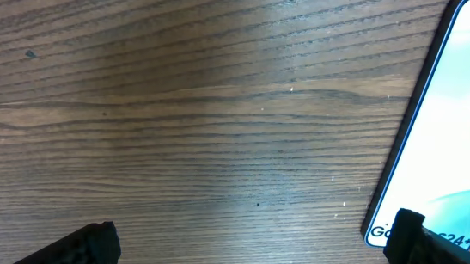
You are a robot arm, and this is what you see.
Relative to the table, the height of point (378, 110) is 0 cm.
